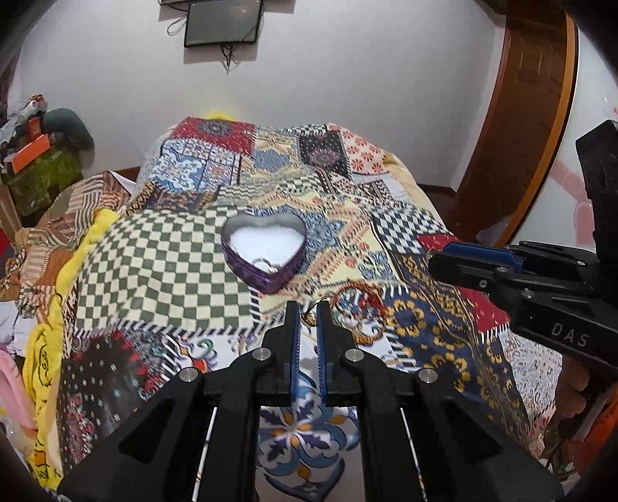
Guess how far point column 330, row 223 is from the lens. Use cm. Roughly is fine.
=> Somewhere near 33 cm.
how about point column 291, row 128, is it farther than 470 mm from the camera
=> Yes.
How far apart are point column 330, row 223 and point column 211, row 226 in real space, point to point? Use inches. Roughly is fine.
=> Around 6 in.
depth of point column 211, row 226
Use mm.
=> Looks like 296 mm.
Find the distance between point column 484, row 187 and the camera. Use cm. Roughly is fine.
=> Roughly 155 cm from the viewpoint.
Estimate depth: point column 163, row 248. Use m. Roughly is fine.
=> 0.25 m.
